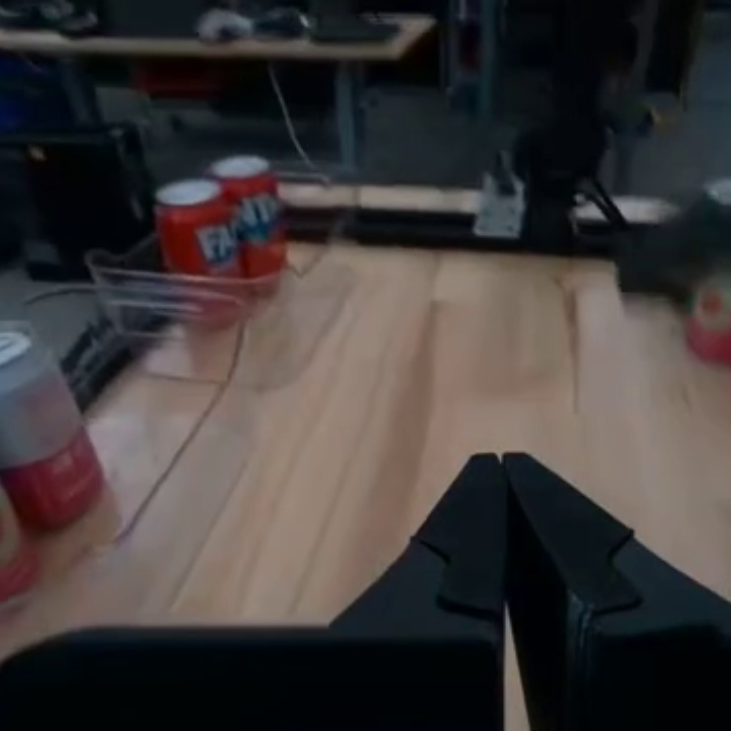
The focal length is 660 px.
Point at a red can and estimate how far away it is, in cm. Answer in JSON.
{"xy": [244, 173], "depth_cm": 60.9}
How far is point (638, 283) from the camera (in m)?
0.205
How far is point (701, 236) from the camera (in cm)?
19.2
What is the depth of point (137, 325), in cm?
61.4
